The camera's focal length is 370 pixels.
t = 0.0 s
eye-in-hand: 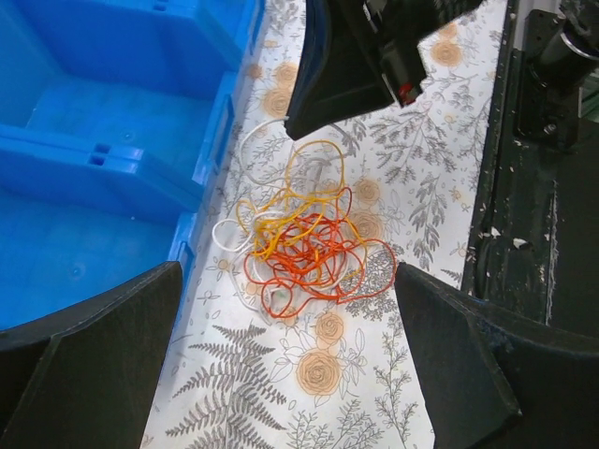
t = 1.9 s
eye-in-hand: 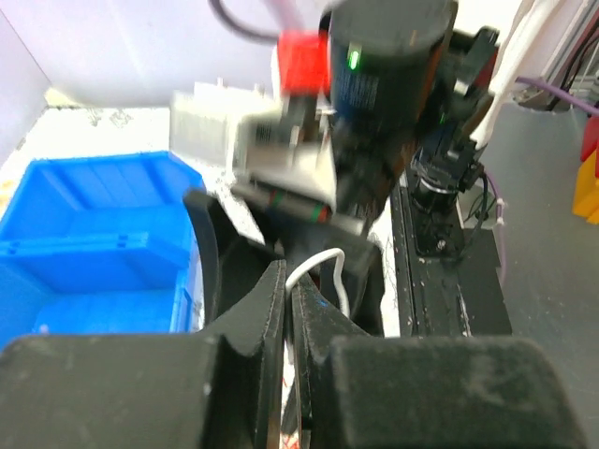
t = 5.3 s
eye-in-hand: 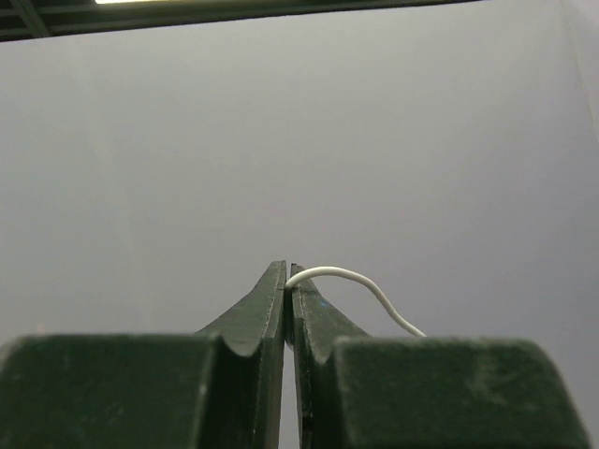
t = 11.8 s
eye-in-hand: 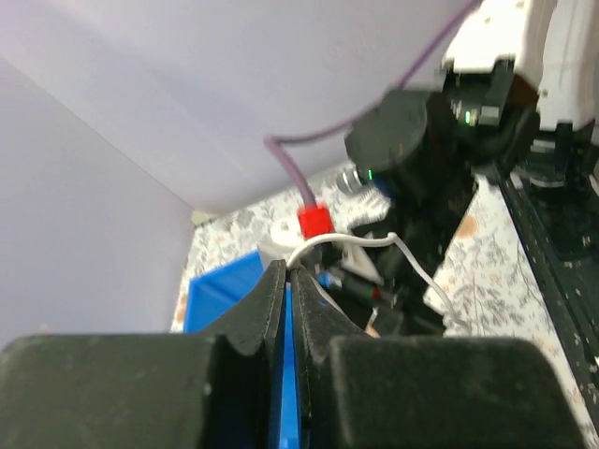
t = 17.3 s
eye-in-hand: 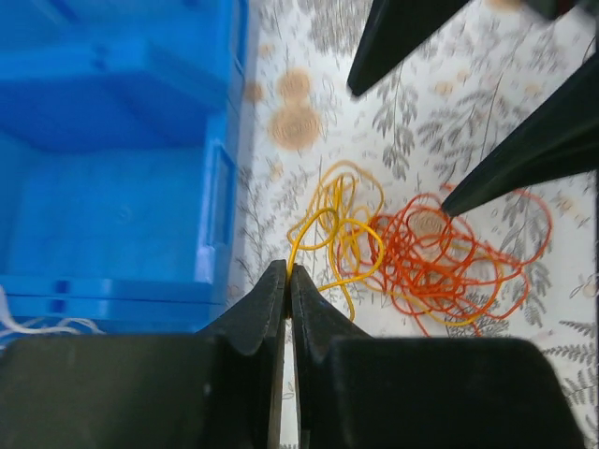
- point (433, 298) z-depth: 0.271 m.
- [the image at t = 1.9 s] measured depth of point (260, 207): 0.195 m.
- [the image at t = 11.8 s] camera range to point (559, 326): 0.424 m.
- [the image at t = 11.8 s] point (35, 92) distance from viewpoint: 0.732 m.
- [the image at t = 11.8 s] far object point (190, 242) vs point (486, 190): Point (190, 242).
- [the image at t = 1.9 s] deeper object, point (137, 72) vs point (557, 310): Point (137, 72).
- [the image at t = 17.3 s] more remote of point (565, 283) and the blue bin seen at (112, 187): The blue bin seen at (112, 187).
